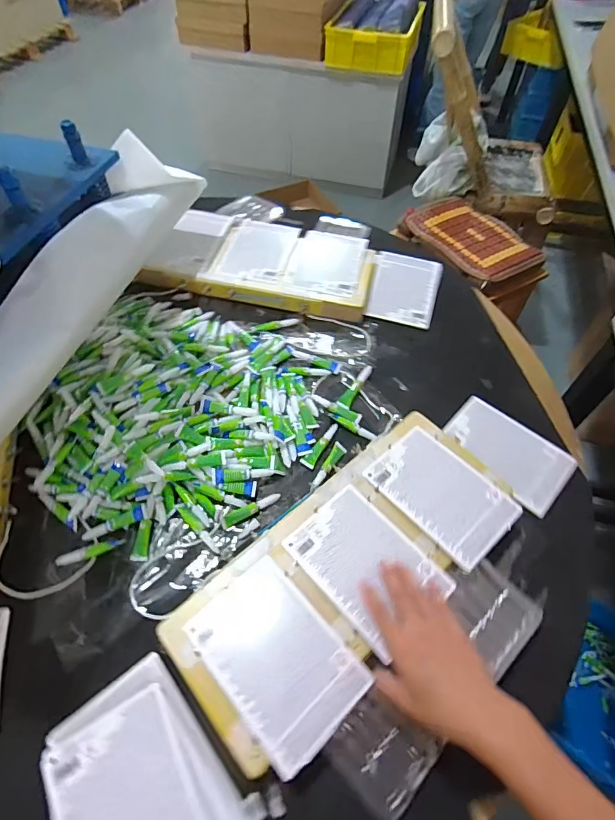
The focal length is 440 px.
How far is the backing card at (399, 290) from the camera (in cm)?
82.4
